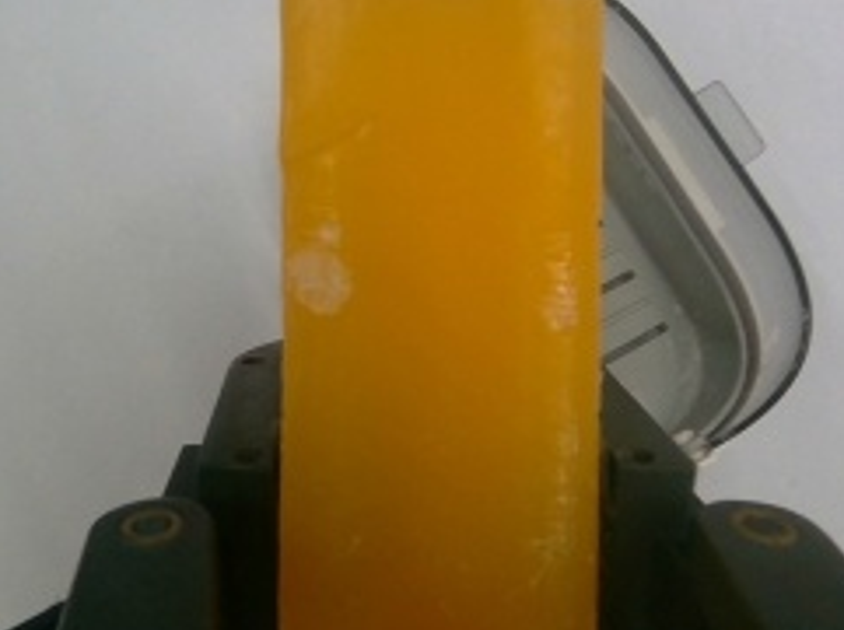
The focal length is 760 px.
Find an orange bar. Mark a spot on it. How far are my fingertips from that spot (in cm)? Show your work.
Where the fingertips would meet: at (405, 404), depth ≈ 11.2 cm
Orange bar: at (443, 54), depth ≈ 6.8 cm
Ahead = object depth − fingertip depth = 6.8 − 11.2 = -4.4 cm
Right of the fingertips ≈ 0.0 cm
Down from the fingertips ≈ -3.4 cm
Straight-line distance = √(ahead² + right² + down²) = √((-4.4)² + 0.0² + (-3.4)²) = 5.6 cm
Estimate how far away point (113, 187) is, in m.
0.236
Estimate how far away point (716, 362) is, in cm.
19.2
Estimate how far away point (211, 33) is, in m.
0.244
